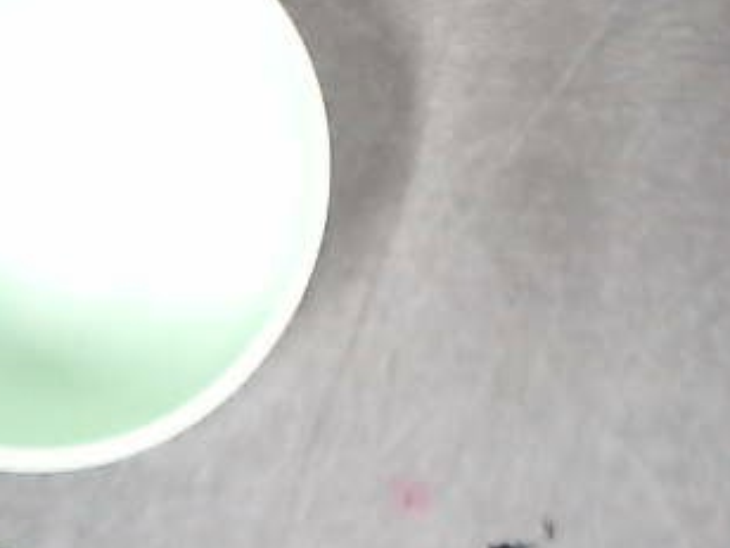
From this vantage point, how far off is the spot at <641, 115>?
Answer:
around 30 centimeters
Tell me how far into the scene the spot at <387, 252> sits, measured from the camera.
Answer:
around 30 centimeters
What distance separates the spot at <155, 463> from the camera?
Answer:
around 29 centimeters
